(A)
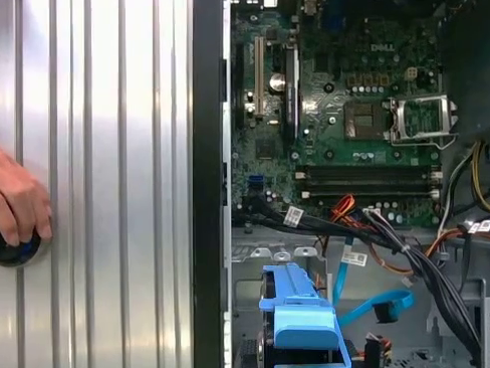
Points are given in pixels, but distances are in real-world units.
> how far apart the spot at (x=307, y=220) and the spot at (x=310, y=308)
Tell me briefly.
Just about 24.8 cm.
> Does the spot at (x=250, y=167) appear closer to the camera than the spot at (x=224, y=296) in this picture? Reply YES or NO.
NO.
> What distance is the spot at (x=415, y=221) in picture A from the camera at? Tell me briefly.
Estimated at 43.6 cm.
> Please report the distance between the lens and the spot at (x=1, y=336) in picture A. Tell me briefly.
Around 46.3 cm.
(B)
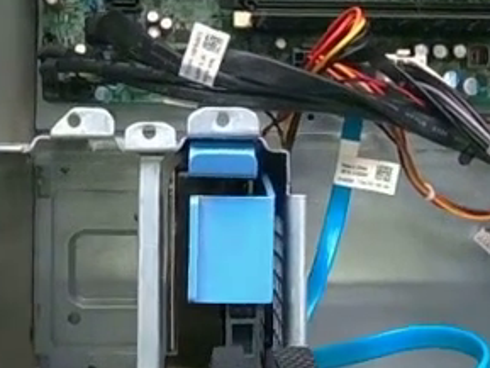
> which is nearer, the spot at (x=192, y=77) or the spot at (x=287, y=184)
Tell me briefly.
The spot at (x=287, y=184), I think.
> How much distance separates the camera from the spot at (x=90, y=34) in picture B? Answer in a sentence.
It's 26.7 cm away.
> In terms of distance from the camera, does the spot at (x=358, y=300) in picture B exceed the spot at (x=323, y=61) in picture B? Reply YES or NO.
YES.
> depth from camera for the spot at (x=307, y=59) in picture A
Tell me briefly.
Roughly 45.5 cm from the viewpoint.
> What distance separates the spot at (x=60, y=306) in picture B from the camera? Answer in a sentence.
Its depth is about 31.8 cm.
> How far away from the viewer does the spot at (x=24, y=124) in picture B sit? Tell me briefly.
About 28.3 cm.
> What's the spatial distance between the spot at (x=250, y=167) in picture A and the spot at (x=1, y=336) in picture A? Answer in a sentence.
They're about 34.7 cm apart.
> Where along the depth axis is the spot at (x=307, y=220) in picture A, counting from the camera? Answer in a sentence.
The camera is 36.7 cm from the spot at (x=307, y=220) in picture A.
